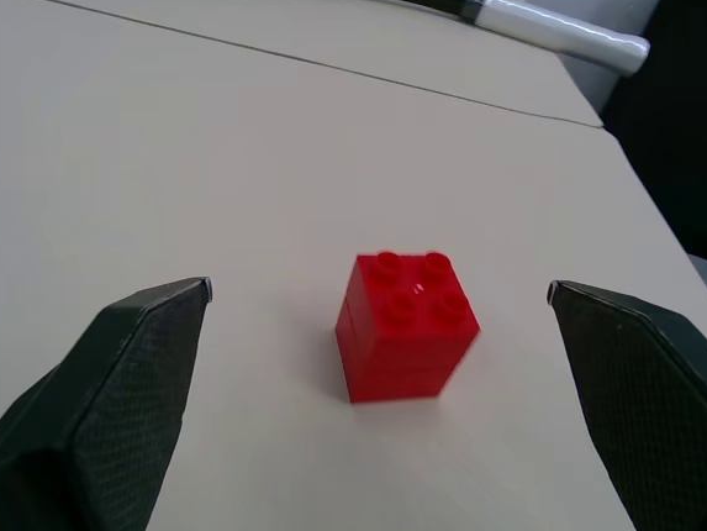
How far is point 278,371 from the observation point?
0.150 m

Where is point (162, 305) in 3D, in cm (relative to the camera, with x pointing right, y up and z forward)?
(-3.0, -0.6, 7.6)

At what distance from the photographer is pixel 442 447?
0.140m

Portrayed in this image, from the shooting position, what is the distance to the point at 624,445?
0.243 feet

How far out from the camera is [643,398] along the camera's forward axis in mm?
71

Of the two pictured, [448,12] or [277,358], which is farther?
[448,12]

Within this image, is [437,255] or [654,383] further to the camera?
[437,255]

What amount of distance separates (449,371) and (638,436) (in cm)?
7.8

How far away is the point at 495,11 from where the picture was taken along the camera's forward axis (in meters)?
0.460

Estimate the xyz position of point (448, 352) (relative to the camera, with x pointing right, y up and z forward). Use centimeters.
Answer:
(2.7, -2.5, 14.0)

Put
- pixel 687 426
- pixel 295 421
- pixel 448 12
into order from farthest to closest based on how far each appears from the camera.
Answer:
pixel 448 12
pixel 295 421
pixel 687 426

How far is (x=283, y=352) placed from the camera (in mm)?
156

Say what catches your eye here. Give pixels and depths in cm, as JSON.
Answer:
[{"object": "red cube", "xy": [406, 325], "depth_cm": 13.3}]

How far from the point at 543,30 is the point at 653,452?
0.493 m

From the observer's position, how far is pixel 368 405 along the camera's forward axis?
0.150 meters

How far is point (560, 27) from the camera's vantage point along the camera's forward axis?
1.530 feet

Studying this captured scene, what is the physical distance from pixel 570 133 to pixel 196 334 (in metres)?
0.318

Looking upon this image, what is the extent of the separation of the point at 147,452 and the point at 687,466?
0.237ft
